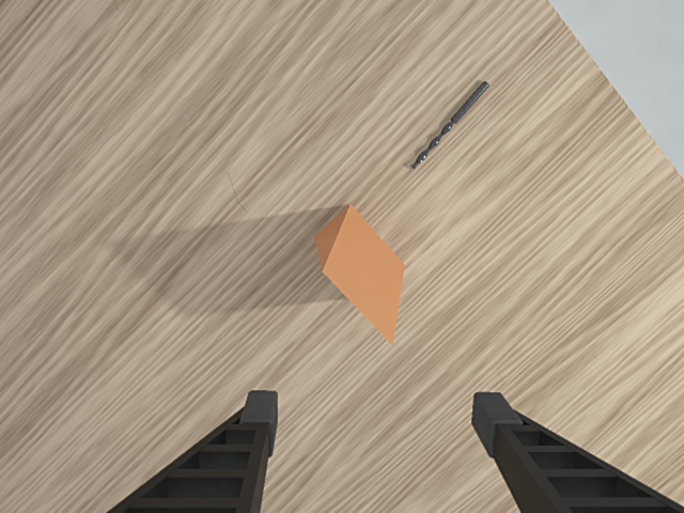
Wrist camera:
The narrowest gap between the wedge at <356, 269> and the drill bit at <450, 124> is 0.043 meters.
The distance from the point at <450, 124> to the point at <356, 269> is 0.109 meters.
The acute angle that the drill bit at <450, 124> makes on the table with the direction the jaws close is 50°.
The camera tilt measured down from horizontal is 74°.
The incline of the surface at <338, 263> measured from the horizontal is 68°.
